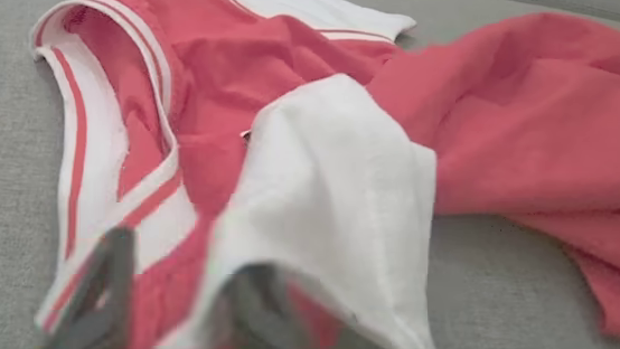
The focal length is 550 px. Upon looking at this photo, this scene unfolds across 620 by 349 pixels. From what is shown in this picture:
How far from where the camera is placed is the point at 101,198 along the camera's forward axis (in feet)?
0.565

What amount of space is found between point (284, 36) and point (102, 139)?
10.7 centimetres

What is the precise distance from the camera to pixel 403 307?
0.530ft

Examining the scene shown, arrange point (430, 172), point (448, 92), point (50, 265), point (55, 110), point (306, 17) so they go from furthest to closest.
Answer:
1. point (306, 17)
2. point (448, 92)
3. point (55, 110)
4. point (430, 172)
5. point (50, 265)

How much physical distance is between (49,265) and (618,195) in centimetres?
19.5

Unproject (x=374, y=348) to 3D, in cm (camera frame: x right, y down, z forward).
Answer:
(2.0, 5.5, 17.9)

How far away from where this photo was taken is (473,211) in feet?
0.712

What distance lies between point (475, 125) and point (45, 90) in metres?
0.176

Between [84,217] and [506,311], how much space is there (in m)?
0.149

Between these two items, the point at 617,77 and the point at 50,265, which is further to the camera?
the point at 617,77

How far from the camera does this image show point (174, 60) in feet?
0.714

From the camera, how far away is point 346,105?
18.5 cm

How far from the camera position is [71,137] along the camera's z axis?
0.188 meters

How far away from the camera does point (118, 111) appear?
0.670 ft

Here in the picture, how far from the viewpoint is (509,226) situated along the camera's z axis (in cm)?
23.9

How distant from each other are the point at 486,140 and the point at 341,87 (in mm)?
64

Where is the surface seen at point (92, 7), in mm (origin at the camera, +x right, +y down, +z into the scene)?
(-92, -72, 222)

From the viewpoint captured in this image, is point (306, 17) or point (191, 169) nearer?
point (191, 169)

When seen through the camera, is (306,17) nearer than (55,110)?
No

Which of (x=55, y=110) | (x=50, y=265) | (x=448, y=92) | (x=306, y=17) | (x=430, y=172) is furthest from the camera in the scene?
(x=306, y=17)

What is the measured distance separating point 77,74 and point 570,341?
0.208 metres

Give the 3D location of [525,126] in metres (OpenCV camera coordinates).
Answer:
(0.079, -0.018, 0.230)

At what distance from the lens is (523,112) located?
237 mm
